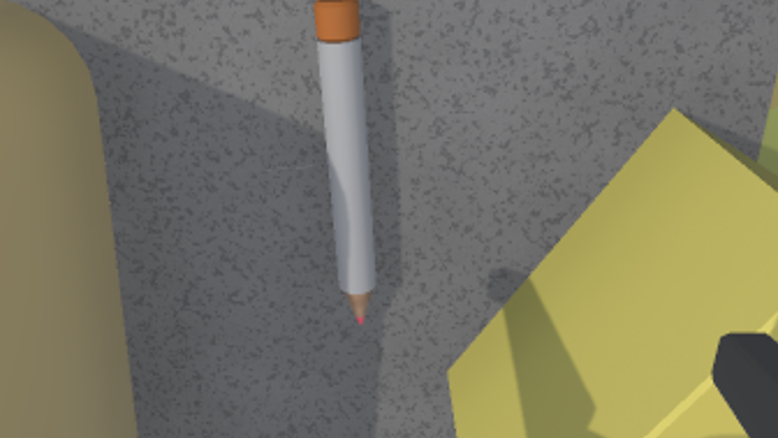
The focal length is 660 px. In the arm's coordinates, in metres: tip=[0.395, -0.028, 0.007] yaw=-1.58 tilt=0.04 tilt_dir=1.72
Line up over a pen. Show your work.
Pen: pixel (346, 144)
Where the gripper would land: (359, 148)
Offset right in the picture ~ -0.003 m
Offset up in the picture ~ 0.002 m
Picture right, in the arm's axes = (cos(yaw), sin(yaw)) = (cos(-1.58), sin(-1.58)) = (-0.009, -1.000)
Picture up, in the arm's axes = (-sin(yaw), cos(yaw)) = (1.000, -0.009)
Move = offset right * picture right + offset up * picture up = -0.003 * (-0.009, -1.000) + 0.002 * (1.000, -0.009) = (0.002, 0.003) m
Target = tip + move = (0.395, -0.028) + (0.002, 0.003) = (0.397, -0.025) m
Distance to move = sqrt(0.002**2 + 0.003**2) = 0.004 m
Lined up before moving (within 0.02 m)? 0.004 < 0.02, so yes
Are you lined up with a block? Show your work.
Block: pixel (633, 409)
Where the gripper would land: (359, 148)
Offset right in the picture ~ 0.056 m
Offset up in the picture ~ -0.033 m
Picture right, in the arm's axes = (cos(yaw), sin(yaw)) = (cos(-1.58), sin(-1.58)) = (-0.009, -1.000)
Picture up, in the arm's axes = (-sin(yaw), cos(yaw)) = (1.000, -0.009)
Move = offset right * picture right + offset up * picture up = 0.056 * (-0.009, -1.000) + (-0.033) * (1.000, -0.009) = (-0.034, -0.056) m
Target = tip + move = (0.395, -0.028) + (-0.034, -0.056) = (0.361, -0.084) m
Distance to move = sqrt((-0.034)**2 + (-0.056)**2) = 0.066 m
Lined up (within 0.02 m)? 0.066 >= 0.02, so no
